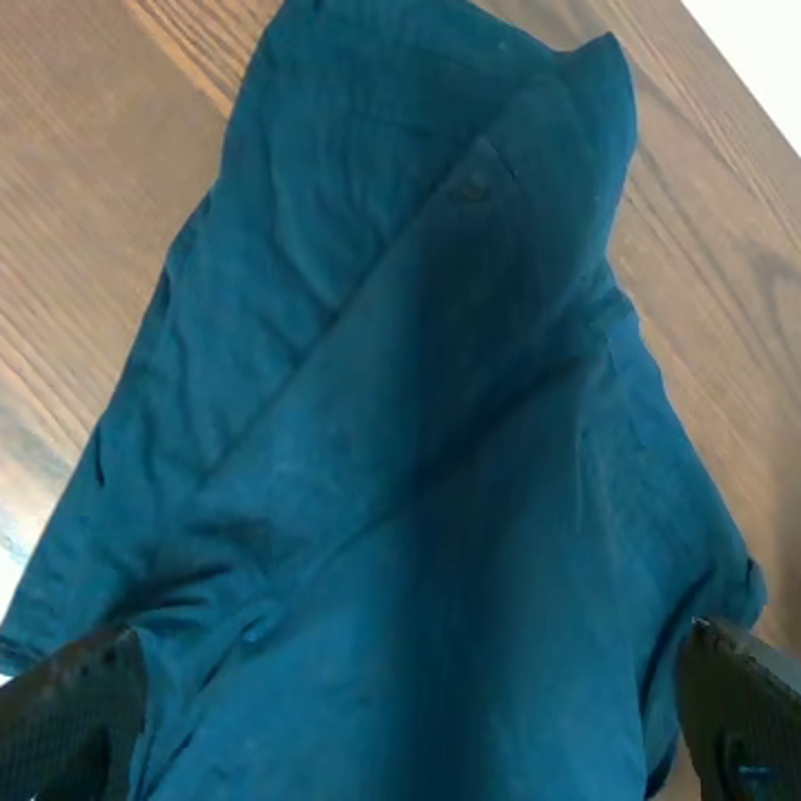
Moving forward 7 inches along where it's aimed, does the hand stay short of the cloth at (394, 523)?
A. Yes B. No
A. Yes

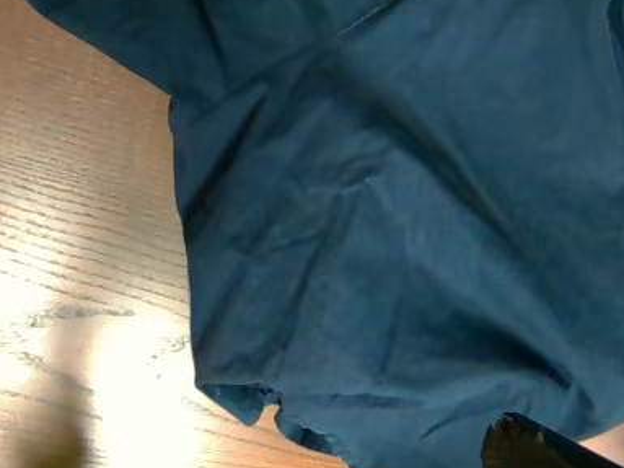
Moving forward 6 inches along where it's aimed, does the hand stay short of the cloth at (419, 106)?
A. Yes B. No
A. Yes

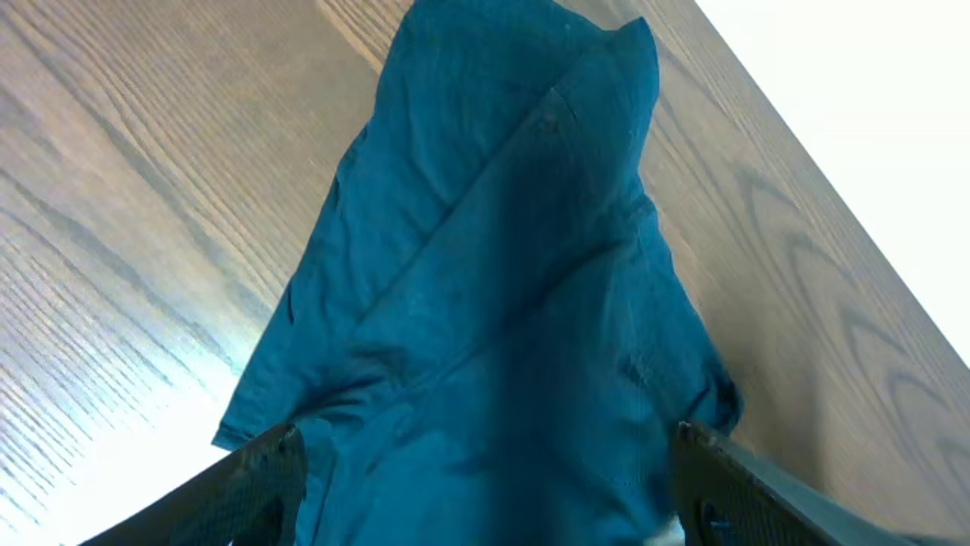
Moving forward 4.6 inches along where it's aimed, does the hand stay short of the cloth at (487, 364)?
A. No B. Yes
B. Yes

